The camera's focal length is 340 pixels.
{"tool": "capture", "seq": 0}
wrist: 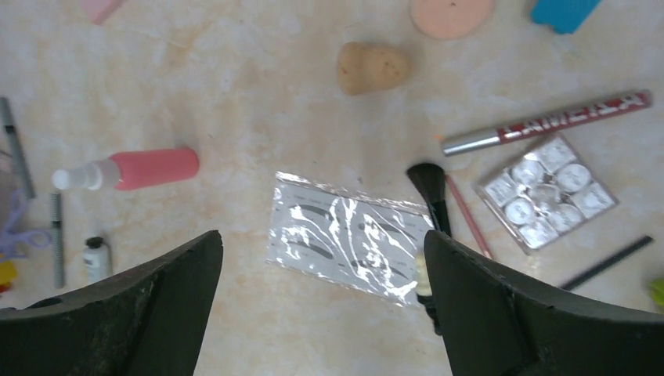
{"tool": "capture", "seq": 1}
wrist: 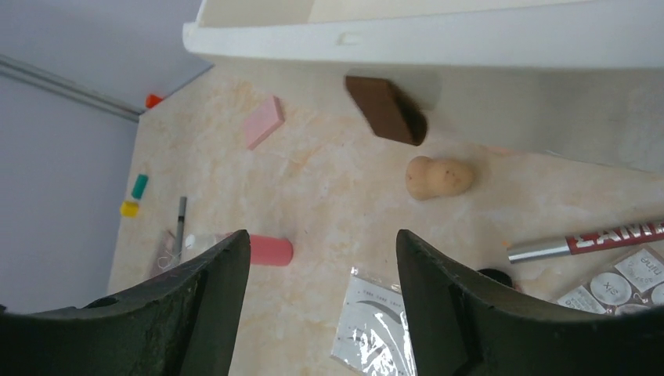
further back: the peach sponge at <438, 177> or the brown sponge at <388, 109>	peach sponge
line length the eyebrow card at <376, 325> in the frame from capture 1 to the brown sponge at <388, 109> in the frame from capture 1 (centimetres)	25.3
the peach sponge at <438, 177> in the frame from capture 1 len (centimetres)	5.8
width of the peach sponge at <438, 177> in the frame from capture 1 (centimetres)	3.2
